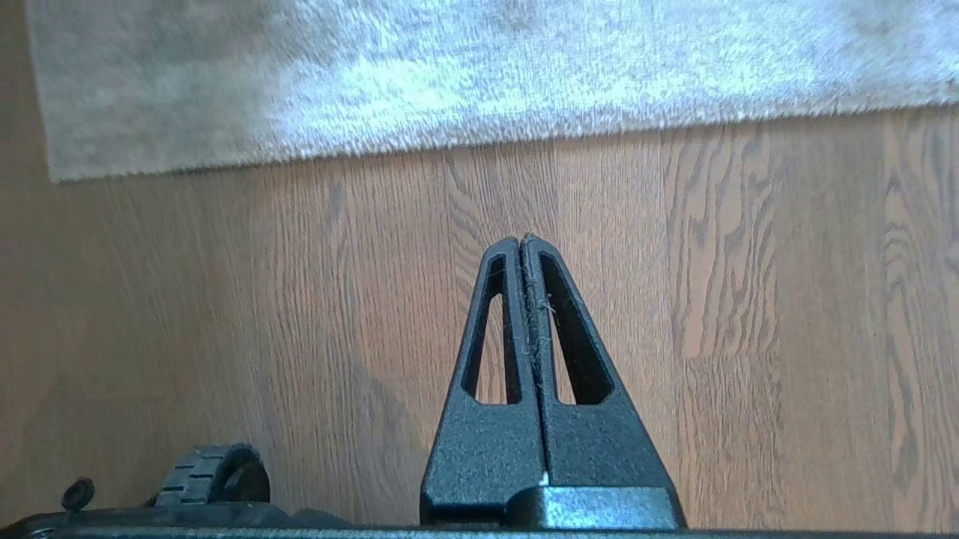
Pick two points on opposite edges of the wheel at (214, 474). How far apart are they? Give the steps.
True span ≈ 10.4 cm
Opposite edges: (167, 476), (265, 472)
Apparent span = √((265 − 167)² + (476 − 472)²) = 98 px
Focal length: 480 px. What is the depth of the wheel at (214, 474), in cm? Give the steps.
Distance = focal length × true span ÷ apparent span = 480 × 10.4 ÷ 98 = 50.9 cm
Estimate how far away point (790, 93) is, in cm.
54.4
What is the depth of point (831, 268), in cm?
56.1
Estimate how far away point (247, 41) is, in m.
0.56
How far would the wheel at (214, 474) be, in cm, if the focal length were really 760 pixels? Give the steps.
Distance = focal length × true span ÷ apparent span = 760 × 10.4 ÷ 98 = 80.7 cm
